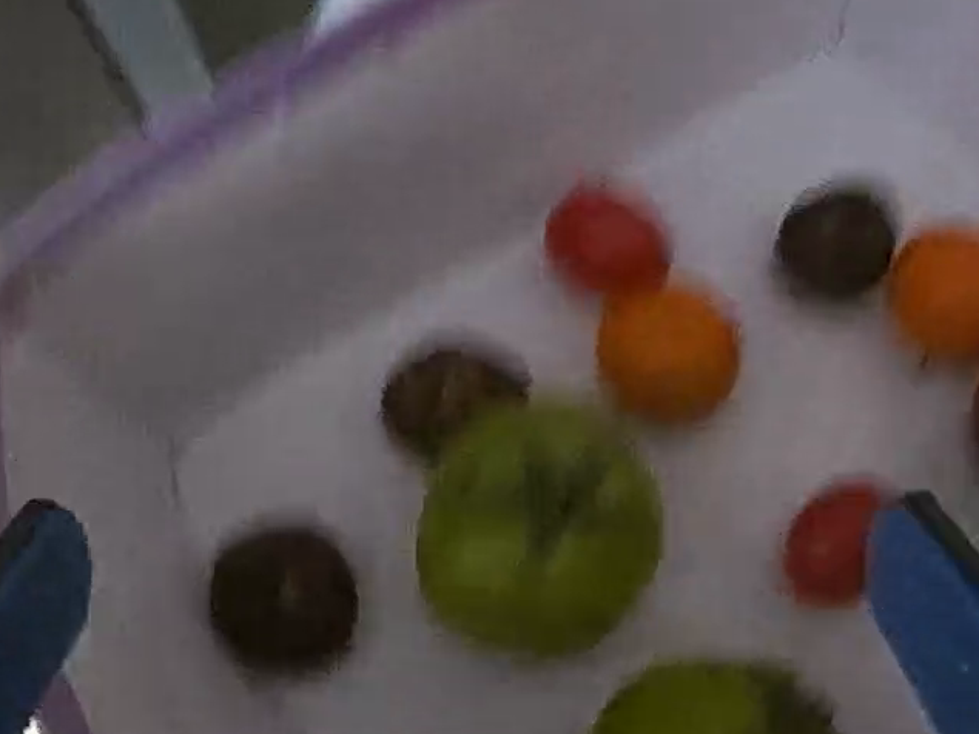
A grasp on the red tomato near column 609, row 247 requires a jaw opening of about 4 cm.
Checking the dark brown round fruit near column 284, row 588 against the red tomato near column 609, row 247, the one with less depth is the dark brown round fruit.
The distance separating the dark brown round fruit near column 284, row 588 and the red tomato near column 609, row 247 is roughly 14 cm.
